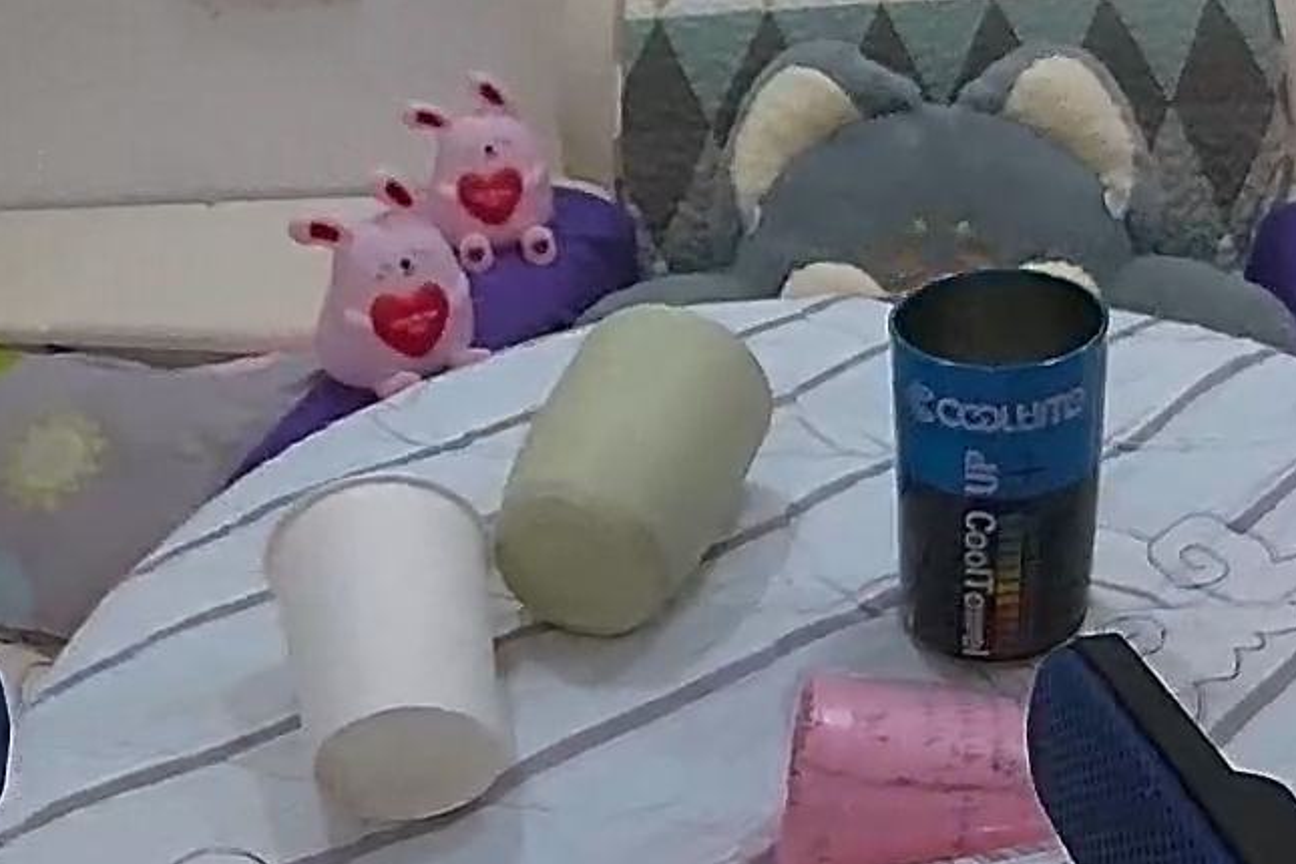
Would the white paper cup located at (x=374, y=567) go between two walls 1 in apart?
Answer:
No.
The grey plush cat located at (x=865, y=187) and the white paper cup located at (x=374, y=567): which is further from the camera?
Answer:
The grey plush cat is more distant.
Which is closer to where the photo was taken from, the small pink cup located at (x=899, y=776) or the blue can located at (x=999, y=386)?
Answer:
I'd say the small pink cup.
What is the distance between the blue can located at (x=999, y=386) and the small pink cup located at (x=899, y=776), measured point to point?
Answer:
Straight line: 11.3 cm.
